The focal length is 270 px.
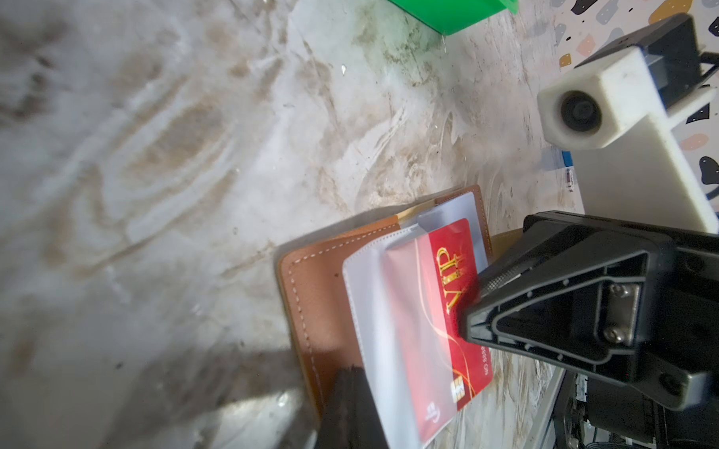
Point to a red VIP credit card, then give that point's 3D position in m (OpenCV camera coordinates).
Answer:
(447, 313), at (0.042, 0.040, 0.129)

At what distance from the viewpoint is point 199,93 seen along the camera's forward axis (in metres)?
0.075

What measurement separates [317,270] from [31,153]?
7.1 cm

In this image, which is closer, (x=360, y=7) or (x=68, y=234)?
(x=68, y=234)

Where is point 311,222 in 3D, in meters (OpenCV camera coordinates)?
(-0.018, 0.000, 0.097)

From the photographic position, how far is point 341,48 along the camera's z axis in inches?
4.60

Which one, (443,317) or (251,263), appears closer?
(251,263)

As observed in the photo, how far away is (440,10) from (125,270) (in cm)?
18.8

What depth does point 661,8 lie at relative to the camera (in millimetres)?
491

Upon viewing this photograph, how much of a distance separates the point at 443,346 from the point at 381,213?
66mm

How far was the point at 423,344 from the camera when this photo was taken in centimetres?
11.9

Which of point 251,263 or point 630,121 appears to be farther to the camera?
point 630,121

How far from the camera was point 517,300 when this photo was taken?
0.126 m

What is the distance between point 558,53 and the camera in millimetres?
579

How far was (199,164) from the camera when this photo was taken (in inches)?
2.87

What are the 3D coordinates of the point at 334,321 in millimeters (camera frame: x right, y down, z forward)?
(-9, 33, 94)

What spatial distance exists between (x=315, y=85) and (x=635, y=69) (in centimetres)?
12.2

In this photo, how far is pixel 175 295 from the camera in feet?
0.216
